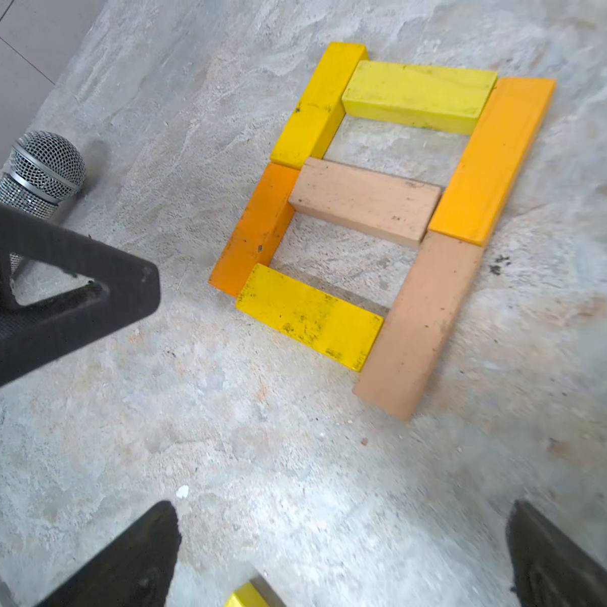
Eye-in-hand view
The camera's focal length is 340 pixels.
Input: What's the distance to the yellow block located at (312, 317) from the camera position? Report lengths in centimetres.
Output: Looks like 19.7 centimetres.
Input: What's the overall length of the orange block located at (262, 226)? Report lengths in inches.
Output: Roughly 3.5 inches at its longest.
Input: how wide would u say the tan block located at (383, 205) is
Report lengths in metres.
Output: Approximately 0.034 metres.
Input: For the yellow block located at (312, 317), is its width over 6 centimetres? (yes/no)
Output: No
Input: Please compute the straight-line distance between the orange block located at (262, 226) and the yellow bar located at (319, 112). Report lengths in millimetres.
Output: Straight line: 84 millimetres.
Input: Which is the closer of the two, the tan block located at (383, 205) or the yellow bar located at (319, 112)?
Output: The tan block, I think.
